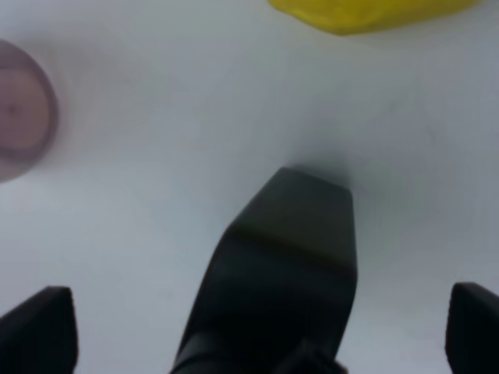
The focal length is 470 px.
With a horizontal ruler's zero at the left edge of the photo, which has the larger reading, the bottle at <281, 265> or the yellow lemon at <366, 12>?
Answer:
The yellow lemon
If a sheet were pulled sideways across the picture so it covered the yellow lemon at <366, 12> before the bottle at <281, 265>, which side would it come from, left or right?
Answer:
Right
